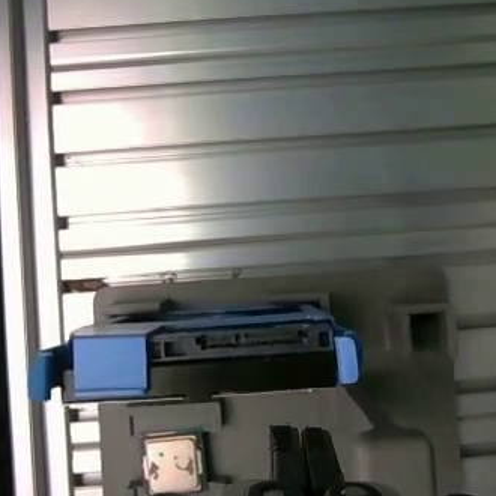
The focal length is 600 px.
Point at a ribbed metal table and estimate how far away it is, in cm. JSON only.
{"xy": [382, 84], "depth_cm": 38.0}
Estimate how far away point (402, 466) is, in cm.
22.3
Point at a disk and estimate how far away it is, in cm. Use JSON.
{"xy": [233, 362], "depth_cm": 21.5}
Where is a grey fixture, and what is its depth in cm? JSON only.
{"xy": [412, 408], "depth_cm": 36.4}
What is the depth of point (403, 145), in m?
0.378
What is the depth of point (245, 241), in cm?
37.5
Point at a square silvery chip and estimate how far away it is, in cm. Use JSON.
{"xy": [175, 465], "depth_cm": 34.7}
